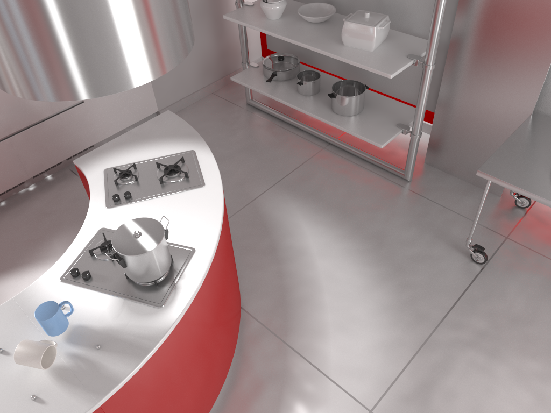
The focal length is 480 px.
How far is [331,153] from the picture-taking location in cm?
378

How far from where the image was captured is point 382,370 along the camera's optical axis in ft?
8.04

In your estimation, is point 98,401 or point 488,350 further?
point 488,350

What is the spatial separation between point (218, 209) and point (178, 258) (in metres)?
0.31

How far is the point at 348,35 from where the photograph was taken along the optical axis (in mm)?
3020

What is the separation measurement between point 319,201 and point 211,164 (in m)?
1.24

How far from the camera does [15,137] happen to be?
337 cm

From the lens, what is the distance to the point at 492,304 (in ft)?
8.87

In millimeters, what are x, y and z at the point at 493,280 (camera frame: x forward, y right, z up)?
(2824, 1288, -441)

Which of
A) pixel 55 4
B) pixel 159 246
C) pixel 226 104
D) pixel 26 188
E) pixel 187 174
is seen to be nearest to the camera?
pixel 55 4

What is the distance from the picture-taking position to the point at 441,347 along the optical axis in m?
2.53

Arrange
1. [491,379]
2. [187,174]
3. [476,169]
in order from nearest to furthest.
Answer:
[187,174], [491,379], [476,169]

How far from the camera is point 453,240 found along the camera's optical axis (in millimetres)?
3068

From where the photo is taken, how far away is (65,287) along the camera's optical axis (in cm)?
183

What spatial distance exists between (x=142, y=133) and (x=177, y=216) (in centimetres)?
71

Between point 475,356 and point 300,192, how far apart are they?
5.17ft

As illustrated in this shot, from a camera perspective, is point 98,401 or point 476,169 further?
point 476,169

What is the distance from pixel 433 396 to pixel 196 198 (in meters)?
1.50

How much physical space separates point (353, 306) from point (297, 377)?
542 mm

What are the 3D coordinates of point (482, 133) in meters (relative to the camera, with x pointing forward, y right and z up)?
(3.16, 1.37, 0.48)

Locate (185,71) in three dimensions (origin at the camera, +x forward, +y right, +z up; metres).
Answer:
(4.22, -0.79, 1.19)

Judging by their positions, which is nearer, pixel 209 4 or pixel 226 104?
pixel 209 4

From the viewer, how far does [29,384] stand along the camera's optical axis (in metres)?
1.55
